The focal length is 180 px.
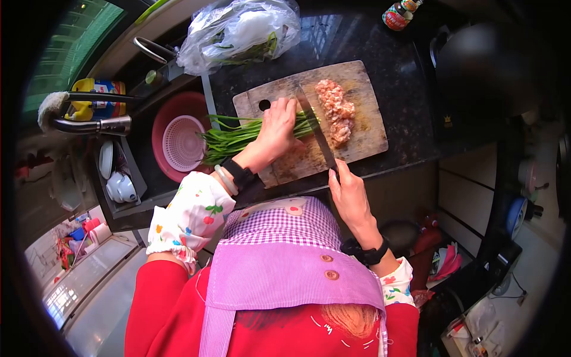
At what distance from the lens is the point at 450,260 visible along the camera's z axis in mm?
746

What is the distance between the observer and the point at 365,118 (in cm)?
41.2

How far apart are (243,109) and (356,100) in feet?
0.919

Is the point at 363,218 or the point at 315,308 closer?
the point at 315,308

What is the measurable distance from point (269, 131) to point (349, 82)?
241mm

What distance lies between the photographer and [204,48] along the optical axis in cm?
32.0

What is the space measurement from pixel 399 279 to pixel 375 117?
37.7 centimetres

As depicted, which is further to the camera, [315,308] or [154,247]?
[154,247]

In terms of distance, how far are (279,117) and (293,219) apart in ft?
0.671

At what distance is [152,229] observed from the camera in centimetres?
20.6

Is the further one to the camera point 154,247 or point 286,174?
point 286,174

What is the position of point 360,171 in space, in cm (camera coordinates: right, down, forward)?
(18.0, -1.7, 46.4)

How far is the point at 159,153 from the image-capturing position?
1.834 ft

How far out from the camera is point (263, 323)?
5.04 inches

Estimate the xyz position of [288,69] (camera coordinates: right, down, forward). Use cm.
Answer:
(-1.3, -27.6, 40.6)

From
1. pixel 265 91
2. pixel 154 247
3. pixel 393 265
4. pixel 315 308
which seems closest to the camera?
pixel 315 308

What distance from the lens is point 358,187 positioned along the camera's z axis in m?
0.309

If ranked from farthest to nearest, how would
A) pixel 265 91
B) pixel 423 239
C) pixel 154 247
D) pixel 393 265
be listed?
pixel 423 239 → pixel 265 91 → pixel 393 265 → pixel 154 247

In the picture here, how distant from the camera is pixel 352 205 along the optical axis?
304 millimetres

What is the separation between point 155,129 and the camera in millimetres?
524

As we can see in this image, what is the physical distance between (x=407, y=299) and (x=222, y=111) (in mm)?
604

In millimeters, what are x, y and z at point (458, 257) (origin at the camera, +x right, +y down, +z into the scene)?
(1084, 525, 727)

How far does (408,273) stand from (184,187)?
0.453 meters
